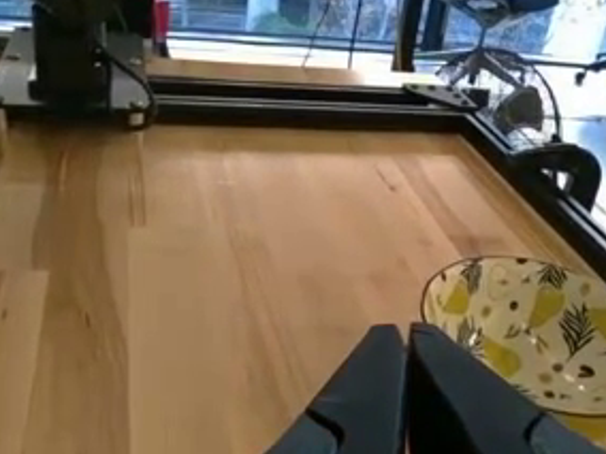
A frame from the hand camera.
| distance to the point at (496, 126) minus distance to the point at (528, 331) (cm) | 29 |
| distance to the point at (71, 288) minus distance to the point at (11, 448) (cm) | 10 |
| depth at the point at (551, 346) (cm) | 37 |
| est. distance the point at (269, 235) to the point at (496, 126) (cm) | 31 |
